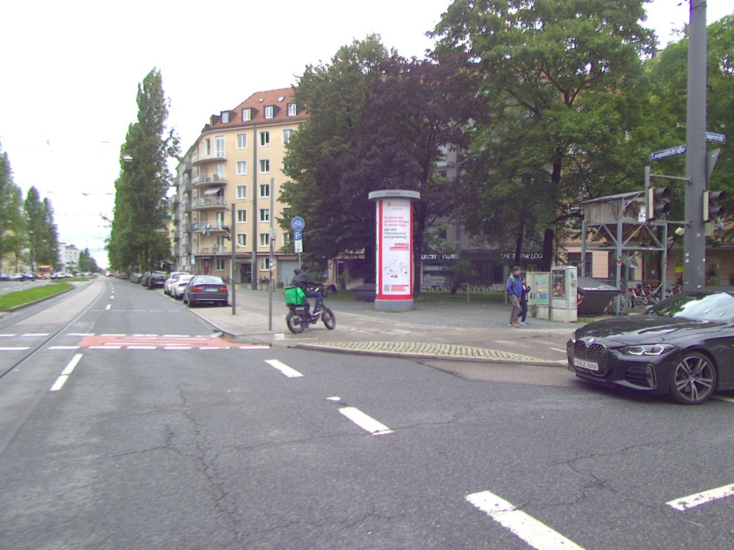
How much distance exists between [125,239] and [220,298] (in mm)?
47964

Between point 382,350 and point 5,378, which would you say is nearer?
point 5,378

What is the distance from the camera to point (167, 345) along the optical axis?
10.7 m

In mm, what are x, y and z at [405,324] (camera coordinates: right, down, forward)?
(1073, 1346, 14408)

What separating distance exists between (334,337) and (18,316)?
11319 millimetres

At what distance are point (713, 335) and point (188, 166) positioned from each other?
72.7 metres

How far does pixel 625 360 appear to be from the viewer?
648cm

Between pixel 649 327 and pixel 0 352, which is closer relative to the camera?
pixel 649 327

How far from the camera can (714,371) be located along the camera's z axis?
6.23m

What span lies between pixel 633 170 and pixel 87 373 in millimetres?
20809

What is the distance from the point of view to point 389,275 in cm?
1874

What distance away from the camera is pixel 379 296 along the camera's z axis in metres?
19.0

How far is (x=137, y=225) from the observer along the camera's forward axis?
64.2m

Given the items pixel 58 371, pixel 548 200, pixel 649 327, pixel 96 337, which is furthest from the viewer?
pixel 548 200

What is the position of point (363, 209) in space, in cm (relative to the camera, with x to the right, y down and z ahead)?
(-15, -298, 2411)

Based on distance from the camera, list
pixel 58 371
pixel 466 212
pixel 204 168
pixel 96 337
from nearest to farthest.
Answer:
1. pixel 58 371
2. pixel 96 337
3. pixel 466 212
4. pixel 204 168

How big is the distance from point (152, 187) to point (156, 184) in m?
0.67

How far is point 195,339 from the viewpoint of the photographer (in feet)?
38.6

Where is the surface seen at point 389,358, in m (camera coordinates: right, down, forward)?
(0.39, 1.43, 9.07)

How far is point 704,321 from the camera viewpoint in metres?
6.59

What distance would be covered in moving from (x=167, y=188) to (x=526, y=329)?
63170mm

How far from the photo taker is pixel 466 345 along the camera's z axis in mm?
10443

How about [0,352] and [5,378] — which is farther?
[0,352]
